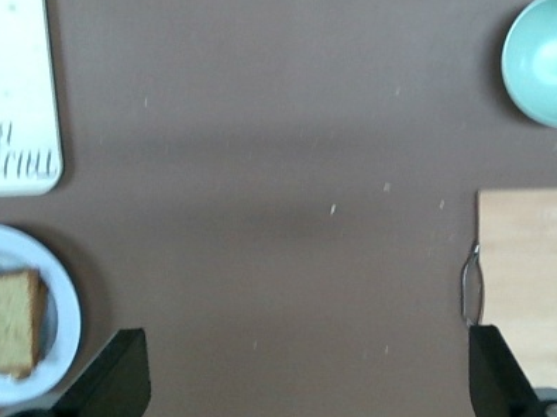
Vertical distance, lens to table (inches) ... 24
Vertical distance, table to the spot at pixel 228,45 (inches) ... 0
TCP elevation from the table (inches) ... 18
